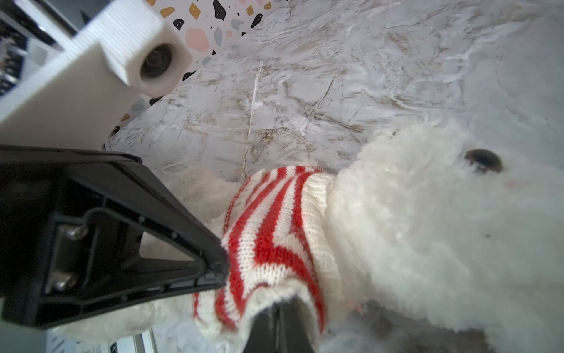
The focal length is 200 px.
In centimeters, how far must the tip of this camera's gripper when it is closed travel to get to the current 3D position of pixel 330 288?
2.8

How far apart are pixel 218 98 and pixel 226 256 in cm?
36.9

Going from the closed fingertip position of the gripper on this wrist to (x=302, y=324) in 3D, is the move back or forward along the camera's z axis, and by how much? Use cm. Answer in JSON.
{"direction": "back", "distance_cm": 2.7}

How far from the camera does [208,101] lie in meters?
0.412

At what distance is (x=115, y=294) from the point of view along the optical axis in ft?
0.292

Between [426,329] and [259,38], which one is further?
[259,38]

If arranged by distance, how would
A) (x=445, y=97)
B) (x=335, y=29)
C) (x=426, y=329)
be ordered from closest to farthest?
(x=426, y=329)
(x=445, y=97)
(x=335, y=29)

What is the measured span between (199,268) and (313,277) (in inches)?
2.22

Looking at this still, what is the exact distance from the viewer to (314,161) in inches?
10.26

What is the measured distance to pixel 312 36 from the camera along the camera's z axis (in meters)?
0.417

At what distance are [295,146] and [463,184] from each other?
0.653 feet

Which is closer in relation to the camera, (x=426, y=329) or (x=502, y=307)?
(x=502, y=307)

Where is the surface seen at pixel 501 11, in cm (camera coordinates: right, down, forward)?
(33.3, -22.6, 29.5)

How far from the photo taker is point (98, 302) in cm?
8.8

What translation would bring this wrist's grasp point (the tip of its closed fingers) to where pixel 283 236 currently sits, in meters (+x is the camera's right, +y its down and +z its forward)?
(0.004, -0.021, 0.005)

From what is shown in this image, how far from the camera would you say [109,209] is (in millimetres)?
83

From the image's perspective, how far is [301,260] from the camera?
9.2 centimetres

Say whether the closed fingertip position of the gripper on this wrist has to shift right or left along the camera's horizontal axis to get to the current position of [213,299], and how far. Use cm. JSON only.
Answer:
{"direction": "left", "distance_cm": 3.1}

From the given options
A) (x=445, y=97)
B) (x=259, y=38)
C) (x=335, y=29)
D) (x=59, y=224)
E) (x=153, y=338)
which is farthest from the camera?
(x=259, y=38)

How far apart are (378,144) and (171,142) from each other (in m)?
0.369

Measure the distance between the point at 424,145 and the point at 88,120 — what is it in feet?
0.580

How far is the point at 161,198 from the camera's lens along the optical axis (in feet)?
0.338

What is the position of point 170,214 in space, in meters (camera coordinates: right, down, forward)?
(-0.052, 0.019, 0.097)

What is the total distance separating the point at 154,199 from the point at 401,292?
0.133 metres

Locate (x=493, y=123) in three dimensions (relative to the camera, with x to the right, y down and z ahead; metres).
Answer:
(0.236, -0.051, 0.216)

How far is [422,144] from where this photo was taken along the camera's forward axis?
11.3 centimetres

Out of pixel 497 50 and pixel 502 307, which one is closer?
pixel 502 307
